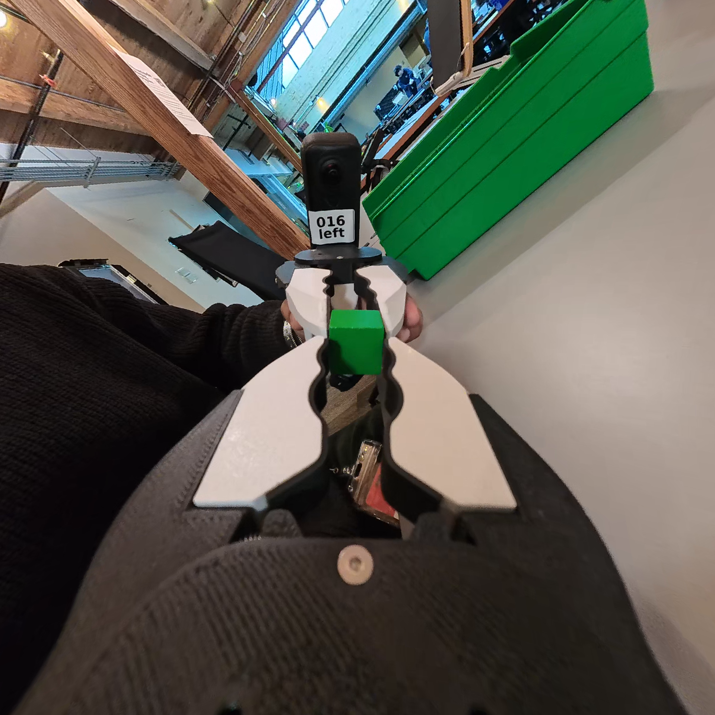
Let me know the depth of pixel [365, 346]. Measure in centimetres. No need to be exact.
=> I'd estimate 14 centimetres.
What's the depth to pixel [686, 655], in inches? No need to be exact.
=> 3 inches from the camera.
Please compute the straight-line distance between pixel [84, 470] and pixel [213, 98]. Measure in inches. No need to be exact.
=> Somewhere around 262 inches.
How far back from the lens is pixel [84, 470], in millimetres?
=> About 217 millimetres.
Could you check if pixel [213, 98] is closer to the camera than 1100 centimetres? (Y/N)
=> Y.
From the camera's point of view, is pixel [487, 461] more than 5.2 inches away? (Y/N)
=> N.
